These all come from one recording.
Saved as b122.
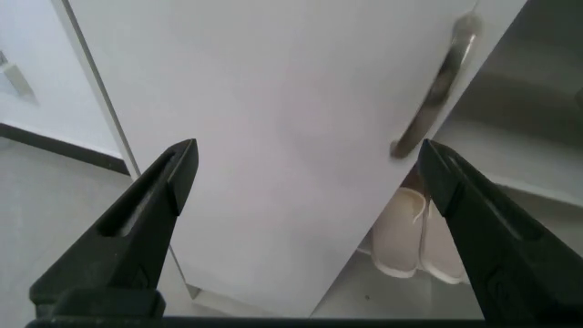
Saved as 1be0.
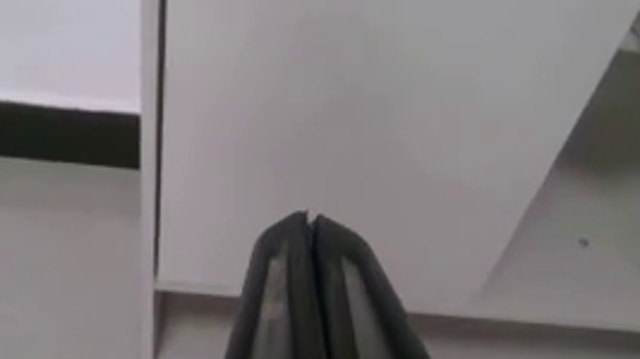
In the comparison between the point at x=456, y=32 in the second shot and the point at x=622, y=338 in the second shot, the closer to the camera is the point at x=456, y=32 in the second shot.
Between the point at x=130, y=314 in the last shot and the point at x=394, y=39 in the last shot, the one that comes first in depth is the point at x=394, y=39 in the last shot.
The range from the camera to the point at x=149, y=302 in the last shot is fifty-three centimetres.
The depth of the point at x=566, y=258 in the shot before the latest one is seven centimetres.
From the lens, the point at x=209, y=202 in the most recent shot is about forty-six centimetres away.
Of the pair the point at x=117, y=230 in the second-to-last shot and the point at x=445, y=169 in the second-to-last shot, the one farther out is the point at x=445, y=169 in the second-to-last shot.
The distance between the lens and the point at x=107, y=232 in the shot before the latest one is eight centimetres.
